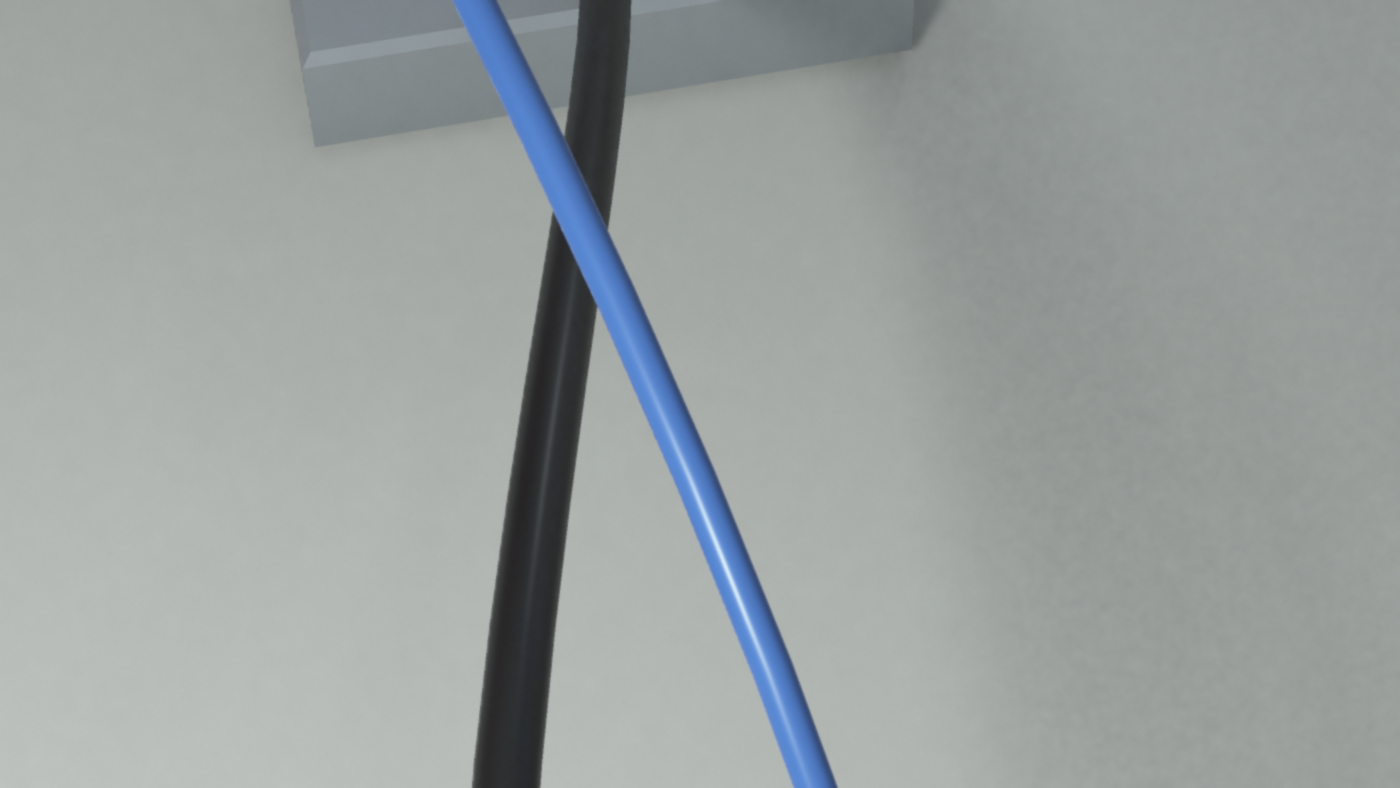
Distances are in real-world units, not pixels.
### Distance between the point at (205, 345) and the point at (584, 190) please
25.0 cm

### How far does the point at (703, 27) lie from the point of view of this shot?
82.0 cm

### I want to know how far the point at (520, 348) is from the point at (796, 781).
25.8 cm

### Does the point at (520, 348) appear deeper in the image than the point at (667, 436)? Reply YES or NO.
YES

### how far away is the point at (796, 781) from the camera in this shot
56.0 cm

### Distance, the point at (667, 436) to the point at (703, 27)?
26.8 cm

